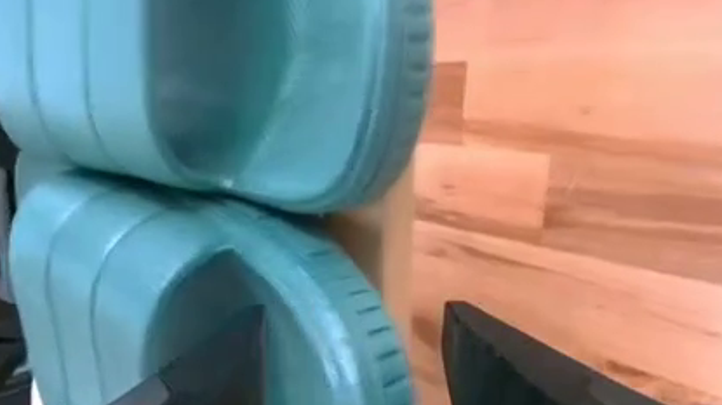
Distance of the point at [705, 99] from the lens in m?
0.230 metres
Distance of the point at [477, 364] from the lens in m?
0.089 metres
Distance of the point at [18, 367] from the lens in m?
0.591 metres
Distance of the point at [682, 28] from the lens in m?
0.233 metres
Distance of the point at [681, 0] from the lens in m?
0.233 metres
Distance of the point at [588, 202] from the lens in m?
0.264 metres
